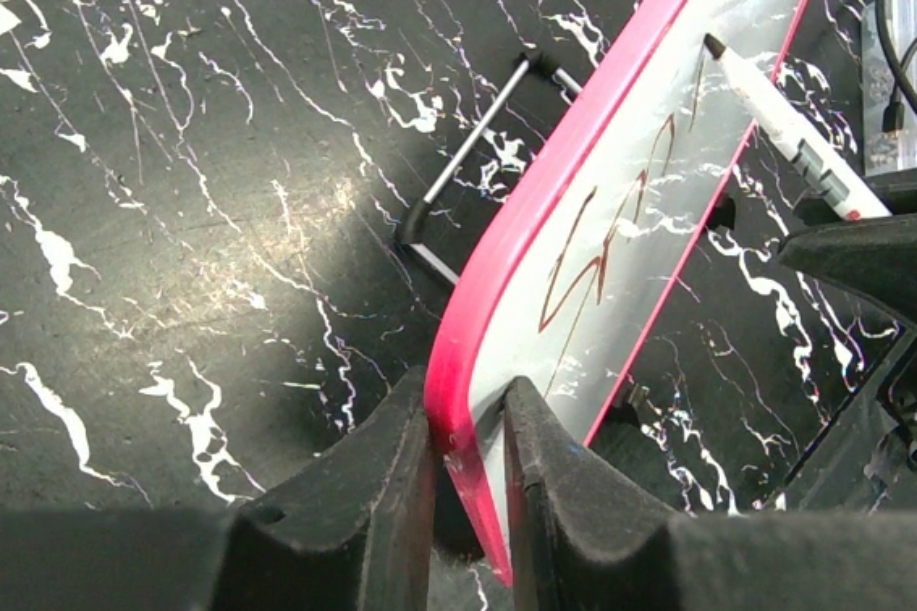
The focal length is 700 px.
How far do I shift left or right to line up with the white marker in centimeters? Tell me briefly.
Best guess: 8.6 cm right.
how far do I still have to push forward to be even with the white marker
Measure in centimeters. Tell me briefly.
About 6.7 cm.
